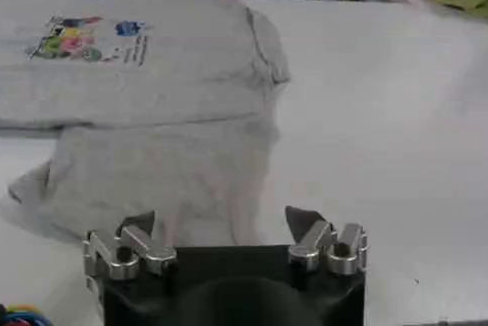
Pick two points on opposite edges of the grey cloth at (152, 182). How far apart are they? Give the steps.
Actual size ≈ 20.0 cm
Edges: (10, 188), (262, 179)
Apparent size = √((262 − 10)² + (188 − 179)²) = 252 px
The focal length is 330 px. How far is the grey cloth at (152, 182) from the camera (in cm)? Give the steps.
Depth = focal length × actual size / apparent size = 330 × 20.0 / 252 = 26.2 cm
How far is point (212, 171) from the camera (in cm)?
28.2
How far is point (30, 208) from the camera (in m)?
0.244
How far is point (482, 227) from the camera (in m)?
0.260
